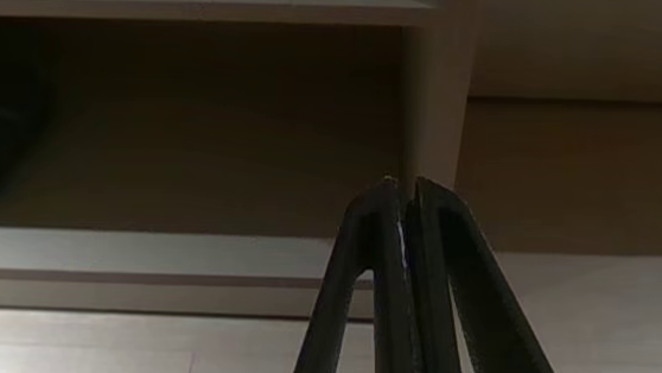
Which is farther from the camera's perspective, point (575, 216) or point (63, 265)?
point (575, 216)

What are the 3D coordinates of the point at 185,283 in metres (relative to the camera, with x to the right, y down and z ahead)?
(-0.177, 0.119, 0.950)

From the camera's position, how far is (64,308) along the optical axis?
3.243 feet

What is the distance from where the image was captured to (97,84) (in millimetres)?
1262

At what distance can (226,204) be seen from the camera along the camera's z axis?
1043 mm

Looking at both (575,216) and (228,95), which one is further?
(228,95)

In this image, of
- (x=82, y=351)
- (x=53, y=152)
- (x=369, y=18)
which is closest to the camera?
(x=369, y=18)

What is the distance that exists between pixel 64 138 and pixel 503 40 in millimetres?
716

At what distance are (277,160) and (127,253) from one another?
0.261 m

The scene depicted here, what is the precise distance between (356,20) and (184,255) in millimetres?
394

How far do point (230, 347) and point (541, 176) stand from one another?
1.842 feet

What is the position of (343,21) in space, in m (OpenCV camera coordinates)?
(0.012, -0.151, 0.724)

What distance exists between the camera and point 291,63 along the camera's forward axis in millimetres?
1317

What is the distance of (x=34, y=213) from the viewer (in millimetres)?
1028

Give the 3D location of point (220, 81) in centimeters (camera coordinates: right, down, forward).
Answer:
(-17.8, -17.0, 127.2)

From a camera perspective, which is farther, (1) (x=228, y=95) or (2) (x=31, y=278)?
(1) (x=228, y=95)

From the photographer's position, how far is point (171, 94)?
1246 mm

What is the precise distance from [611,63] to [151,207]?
2.619ft

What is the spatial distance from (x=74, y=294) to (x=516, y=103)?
0.801m

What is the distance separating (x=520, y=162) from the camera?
4.042 ft

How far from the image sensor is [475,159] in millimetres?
1228

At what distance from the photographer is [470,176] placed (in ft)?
3.893

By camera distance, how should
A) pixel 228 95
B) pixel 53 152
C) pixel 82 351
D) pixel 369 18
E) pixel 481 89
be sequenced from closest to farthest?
pixel 369 18
pixel 82 351
pixel 53 152
pixel 228 95
pixel 481 89
